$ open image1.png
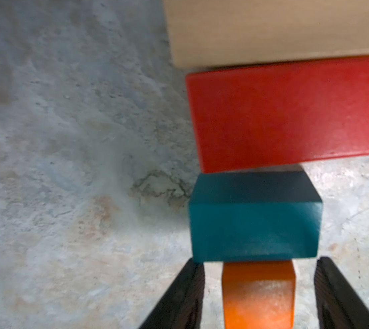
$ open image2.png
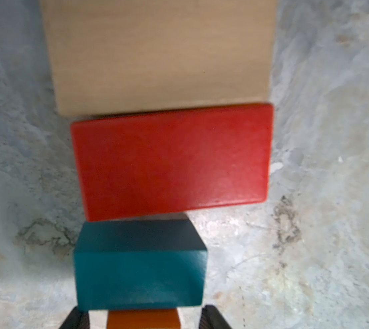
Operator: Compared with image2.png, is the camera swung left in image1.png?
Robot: yes
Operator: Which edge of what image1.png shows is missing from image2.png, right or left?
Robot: left
